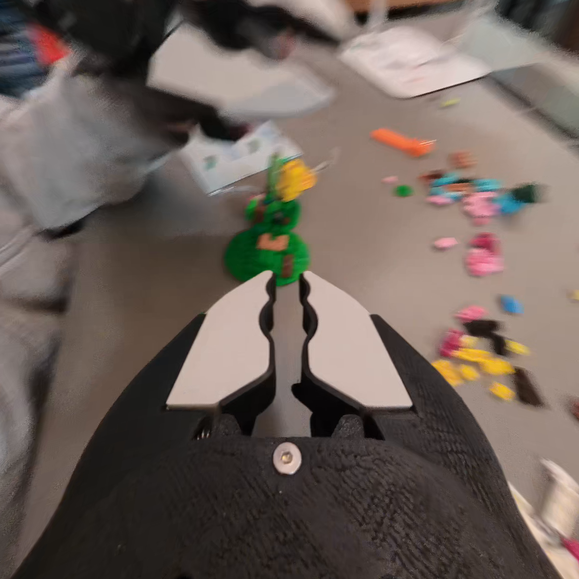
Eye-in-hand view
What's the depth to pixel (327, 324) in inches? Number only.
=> 3.6
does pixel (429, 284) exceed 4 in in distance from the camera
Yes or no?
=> Yes.
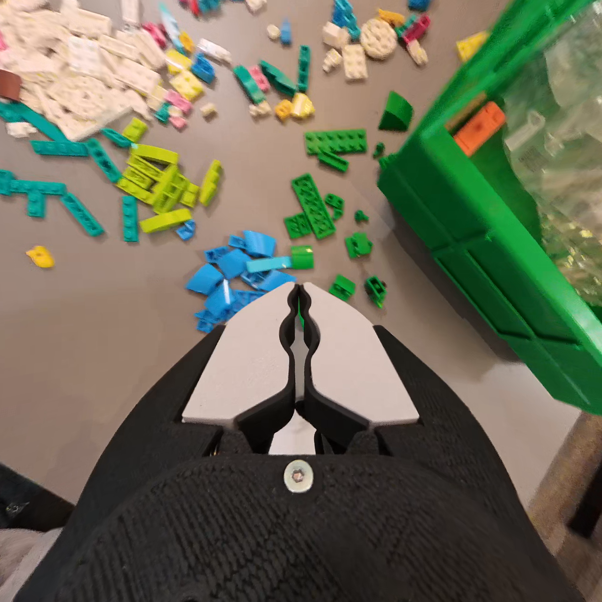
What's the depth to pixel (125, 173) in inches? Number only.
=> 7.0
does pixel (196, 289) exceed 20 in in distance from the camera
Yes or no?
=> No.
